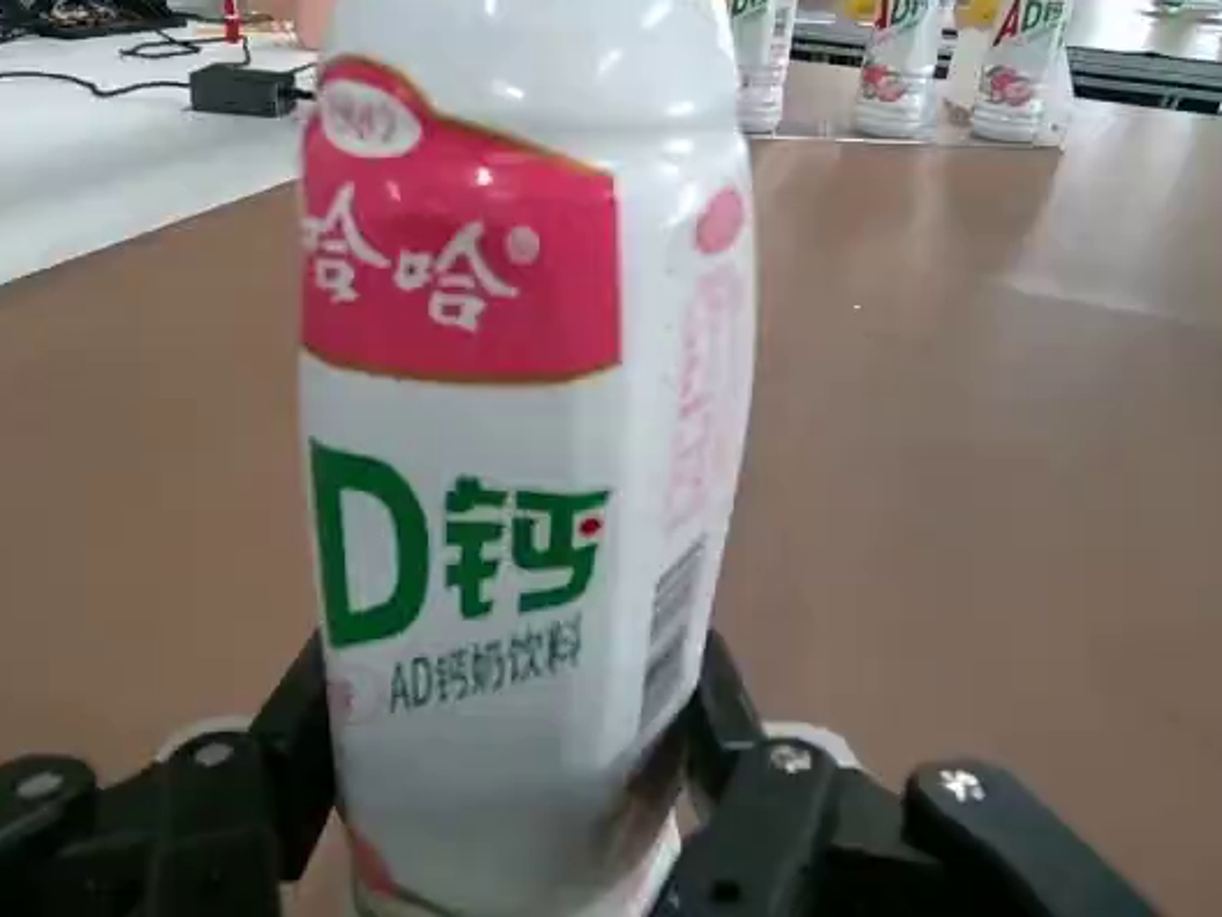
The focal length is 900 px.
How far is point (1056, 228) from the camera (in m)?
0.61
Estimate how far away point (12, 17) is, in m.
1.10
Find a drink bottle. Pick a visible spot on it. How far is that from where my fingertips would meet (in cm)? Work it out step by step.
Where the fingertips would meet: at (523, 665), depth ≈ 15.6 cm
Drink bottle: at (524, 387), depth ≈ 8.5 cm
Forward = object depth − fingertip depth = 8.5 − 15.6 = -7.1 cm
Right of the fingertips ≈ 0.4 cm
Down from the fingertips ≈ -4.9 cm
Straight-line distance = √(forward² + right² + down²) = √((-7.1)² + 0.4² + (-4.9)²) = 8.6 cm
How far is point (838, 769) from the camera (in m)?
0.10
